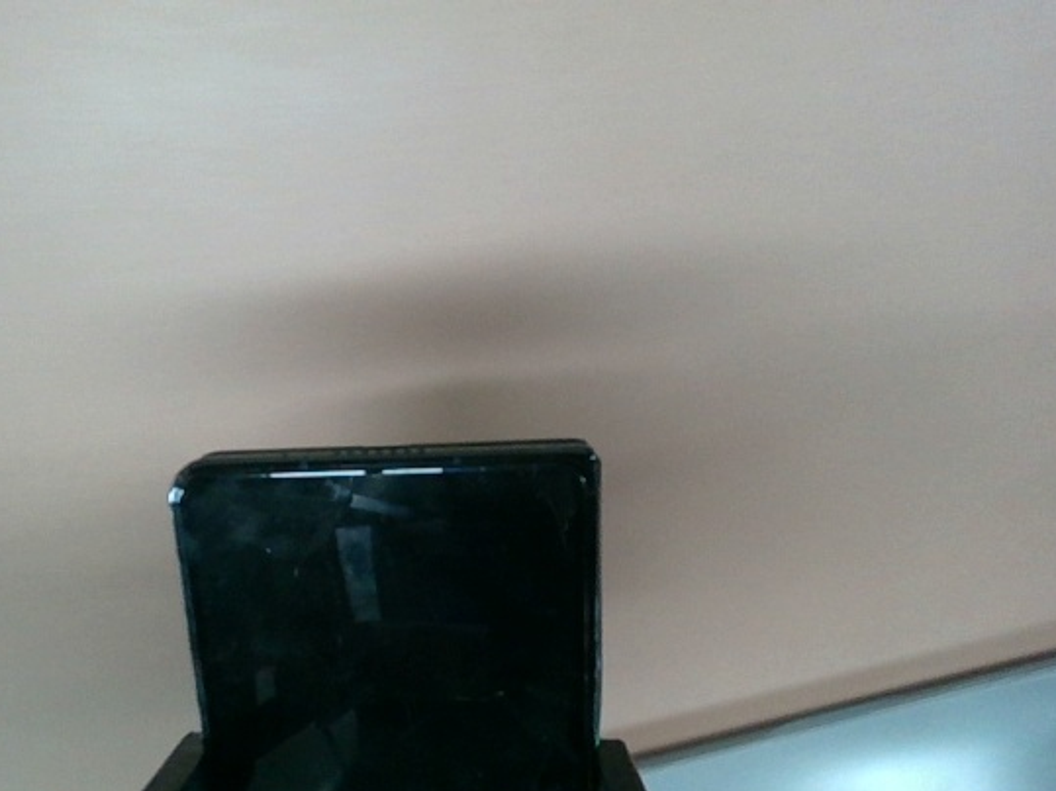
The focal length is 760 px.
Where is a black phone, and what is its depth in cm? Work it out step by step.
Position in the image: (392, 602)
Edge pixels: (198, 690), (598, 690)
Apparent size = 598 - 198 = 400 px
Real size ~ 6.9 cm
Distance from the camera = focal length * real size / apparent size = 760 * 6.9 / 400 = 13.1 cm
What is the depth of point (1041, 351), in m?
0.299
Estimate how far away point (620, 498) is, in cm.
30.4
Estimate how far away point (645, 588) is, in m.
0.320
